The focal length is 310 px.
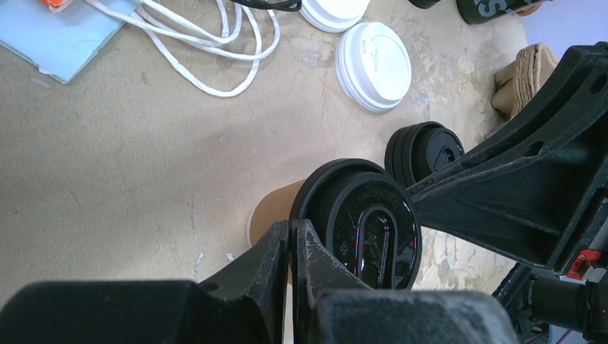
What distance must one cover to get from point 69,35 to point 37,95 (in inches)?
1.55

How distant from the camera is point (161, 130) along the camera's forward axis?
0.207 meters

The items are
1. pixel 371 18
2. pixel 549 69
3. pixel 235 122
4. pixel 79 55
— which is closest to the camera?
pixel 79 55

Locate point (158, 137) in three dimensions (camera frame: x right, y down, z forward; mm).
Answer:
(-101, -25, 206)

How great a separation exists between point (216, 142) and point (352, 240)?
131mm

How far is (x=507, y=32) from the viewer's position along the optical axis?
50.7 cm

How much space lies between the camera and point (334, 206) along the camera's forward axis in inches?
5.66

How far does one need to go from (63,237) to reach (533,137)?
254 mm

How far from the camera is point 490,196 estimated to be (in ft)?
0.529

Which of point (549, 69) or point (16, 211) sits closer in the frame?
point (16, 211)

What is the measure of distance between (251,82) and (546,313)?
49.1 centimetres

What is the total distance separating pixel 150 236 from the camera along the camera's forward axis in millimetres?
199

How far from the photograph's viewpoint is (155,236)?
200mm

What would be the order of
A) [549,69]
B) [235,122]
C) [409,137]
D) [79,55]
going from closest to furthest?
[79,55] < [235,122] < [409,137] < [549,69]

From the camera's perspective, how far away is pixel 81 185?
0.593 ft

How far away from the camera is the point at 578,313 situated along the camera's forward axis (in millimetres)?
390

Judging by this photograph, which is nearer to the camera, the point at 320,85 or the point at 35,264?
the point at 35,264

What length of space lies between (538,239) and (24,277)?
27.5 cm

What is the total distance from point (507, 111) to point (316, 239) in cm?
45.8

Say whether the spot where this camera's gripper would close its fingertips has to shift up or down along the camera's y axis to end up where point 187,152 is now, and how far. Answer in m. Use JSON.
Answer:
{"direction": "up", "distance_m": 0.041}

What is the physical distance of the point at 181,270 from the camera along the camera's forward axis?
0.207 metres

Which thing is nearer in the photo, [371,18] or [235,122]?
[235,122]

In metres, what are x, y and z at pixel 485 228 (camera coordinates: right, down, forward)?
(0.099, 0.030, 0.172)

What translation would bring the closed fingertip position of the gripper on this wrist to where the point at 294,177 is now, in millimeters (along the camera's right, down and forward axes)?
(-4, -23, 114)

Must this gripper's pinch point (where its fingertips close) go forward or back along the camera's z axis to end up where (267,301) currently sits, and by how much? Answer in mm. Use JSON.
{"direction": "back", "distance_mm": 75}

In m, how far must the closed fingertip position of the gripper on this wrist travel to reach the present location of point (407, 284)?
0.071

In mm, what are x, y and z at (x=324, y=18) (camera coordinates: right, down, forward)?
(14, -139, 273)
